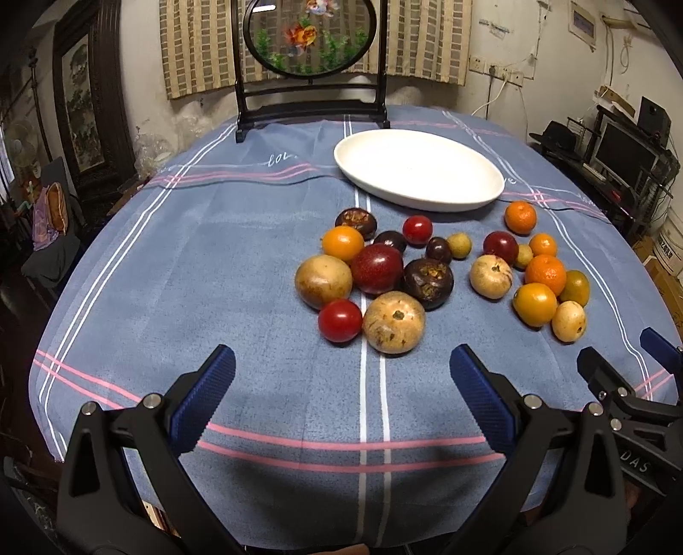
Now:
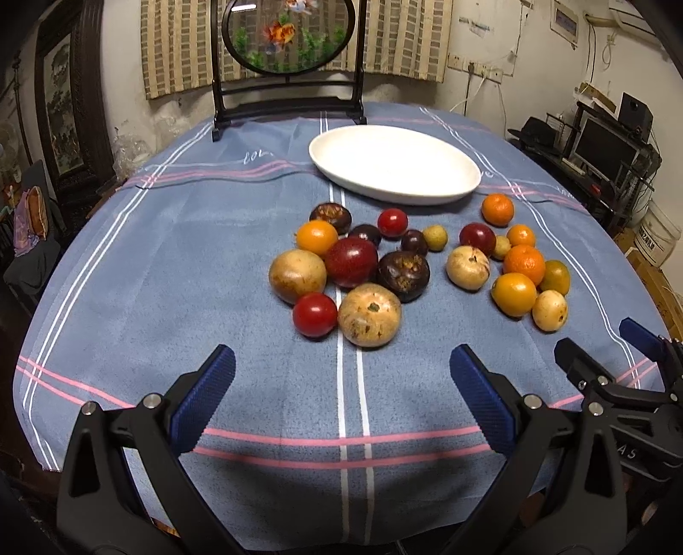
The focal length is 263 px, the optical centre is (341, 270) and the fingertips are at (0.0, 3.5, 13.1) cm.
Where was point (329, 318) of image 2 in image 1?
[354, 325]
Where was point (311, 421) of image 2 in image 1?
[333, 425]
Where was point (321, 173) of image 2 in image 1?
[346, 177]
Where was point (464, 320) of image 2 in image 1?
[485, 329]
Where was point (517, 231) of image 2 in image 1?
[539, 240]
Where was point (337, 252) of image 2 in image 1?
[364, 259]
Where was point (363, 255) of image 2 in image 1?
[389, 262]
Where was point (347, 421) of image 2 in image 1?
[368, 426]
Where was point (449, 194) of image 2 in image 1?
[473, 201]
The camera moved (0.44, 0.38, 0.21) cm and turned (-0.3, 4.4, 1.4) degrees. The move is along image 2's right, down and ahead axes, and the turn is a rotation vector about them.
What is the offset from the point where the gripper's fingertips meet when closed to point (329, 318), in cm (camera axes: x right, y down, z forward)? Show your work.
In image 1: (354, 325)
Lens distortion: small
Corrected for the turn = (354, 325) rotated by (0.3, -4.4, -1.4) degrees = (335, 323)
Disparity in x = 335 - 329 = 6 px, too small to triangulate
Depth by eye ≈ 17.1 cm
Right of the camera = (x - centre x) · depth / focal length = (329 - 341) · 17.1 / 263 = -0.8 cm
Down from the camera = (y - centre y) · depth / focal length = (318 - 270) · 17.1 / 263 = 3.1 cm
From the fingertips = (right, down, depth) - fingertips = (-0.8, 3.1, 17.1) - (0.0, 3.5, 13.1) = (-0.8, -0.4, 4.0) cm
Between the fingers? no
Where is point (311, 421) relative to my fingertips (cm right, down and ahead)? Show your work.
In image 1: (333, 425)
Lens distortion: too large to triangulate
Depth by eye ≈ 13.3 cm
Right of the camera ≈ -1.7 cm
Down from the camera ≈ 8.7 cm
From the fingertips = (right, down, depth) - fingertips = (-1.7, 8.7, 13.3) - (0.0, 3.5, 13.1) = (-1.7, 5.2, 0.2) cm
Between the fingers? no
